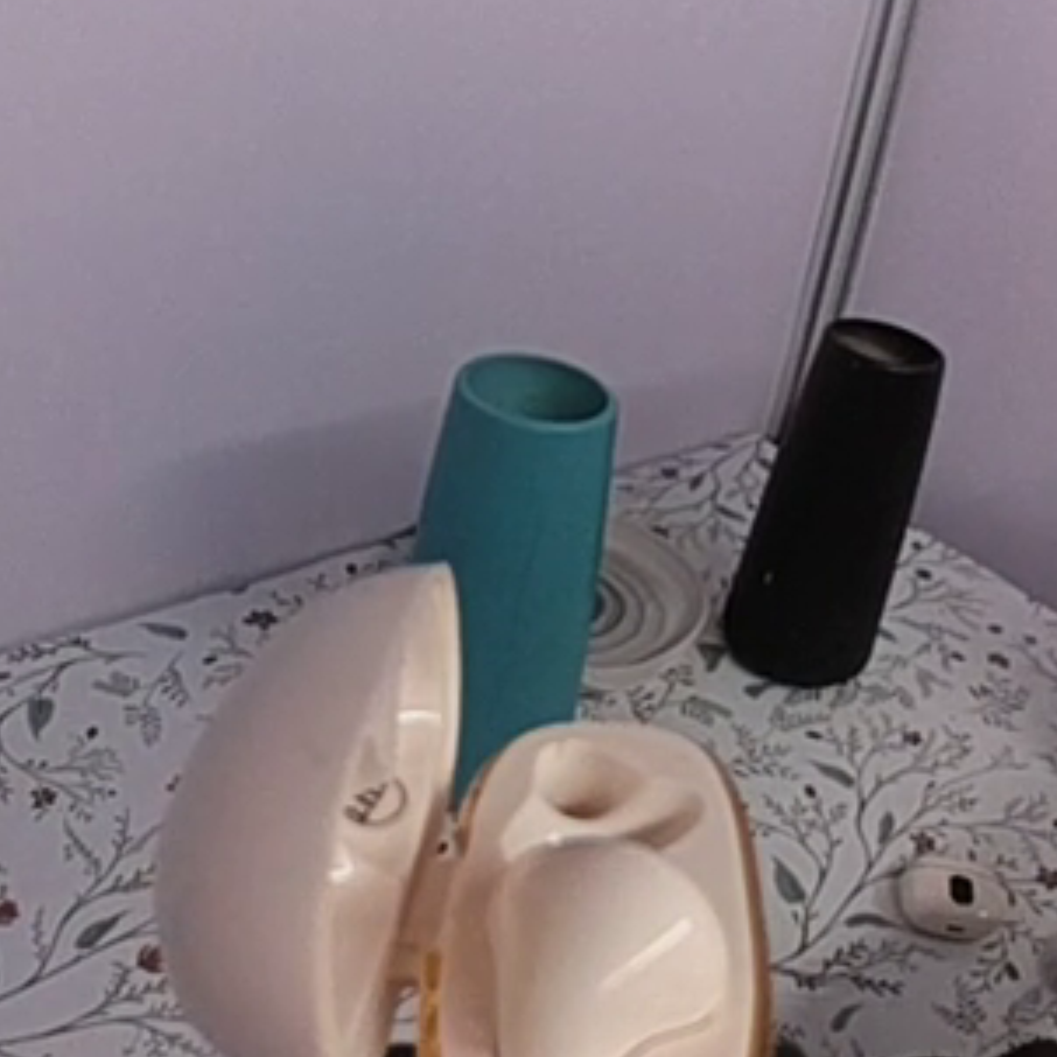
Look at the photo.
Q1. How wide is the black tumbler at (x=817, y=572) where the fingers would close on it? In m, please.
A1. 0.083 m

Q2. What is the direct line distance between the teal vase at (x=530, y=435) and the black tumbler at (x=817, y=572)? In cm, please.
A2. 26.1 cm

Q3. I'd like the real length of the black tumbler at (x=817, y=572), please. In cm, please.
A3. 22.0 cm

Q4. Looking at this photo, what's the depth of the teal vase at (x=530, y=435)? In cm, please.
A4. 47.8 cm

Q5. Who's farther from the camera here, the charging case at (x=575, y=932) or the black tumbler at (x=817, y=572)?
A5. The black tumbler

